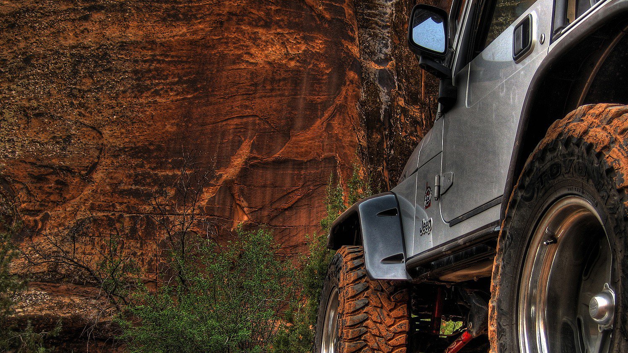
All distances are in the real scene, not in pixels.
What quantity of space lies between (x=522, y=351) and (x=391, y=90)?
885cm

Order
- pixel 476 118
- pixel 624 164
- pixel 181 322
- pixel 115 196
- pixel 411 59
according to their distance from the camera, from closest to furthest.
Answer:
1. pixel 624 164
2. pixel 476 118
3. pixel 181 322
4. pixel 115 196
5. pixel 411 59

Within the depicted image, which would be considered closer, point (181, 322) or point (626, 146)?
point (626, 146)

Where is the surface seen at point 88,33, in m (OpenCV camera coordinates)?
(-3.53, -2.24, 9.14)

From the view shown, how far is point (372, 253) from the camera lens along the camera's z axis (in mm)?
3332

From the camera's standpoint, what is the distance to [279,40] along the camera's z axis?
31.1 ft

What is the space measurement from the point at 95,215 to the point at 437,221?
697cm

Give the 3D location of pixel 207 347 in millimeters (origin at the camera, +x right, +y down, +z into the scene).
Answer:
(-818, 1321, 4379)

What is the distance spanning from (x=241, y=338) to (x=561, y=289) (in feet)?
10.3

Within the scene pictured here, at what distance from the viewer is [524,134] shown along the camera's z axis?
1.82 meters

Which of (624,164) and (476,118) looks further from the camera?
(476,118)

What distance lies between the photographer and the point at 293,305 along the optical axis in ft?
17.8

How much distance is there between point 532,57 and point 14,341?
5.43m

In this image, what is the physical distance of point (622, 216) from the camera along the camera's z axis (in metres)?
1.17

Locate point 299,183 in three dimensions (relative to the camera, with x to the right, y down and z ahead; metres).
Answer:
(-0.22, 0.12, 9.06)

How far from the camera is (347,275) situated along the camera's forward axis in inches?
139

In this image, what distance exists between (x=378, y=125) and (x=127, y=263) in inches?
202

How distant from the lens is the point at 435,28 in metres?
2.83

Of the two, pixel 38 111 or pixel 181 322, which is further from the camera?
pixel 38 111

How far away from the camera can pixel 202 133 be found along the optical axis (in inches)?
354

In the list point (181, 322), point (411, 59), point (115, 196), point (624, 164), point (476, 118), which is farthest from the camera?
point (411, 59)

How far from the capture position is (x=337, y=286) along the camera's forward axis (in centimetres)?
380

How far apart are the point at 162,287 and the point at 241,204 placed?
376cm
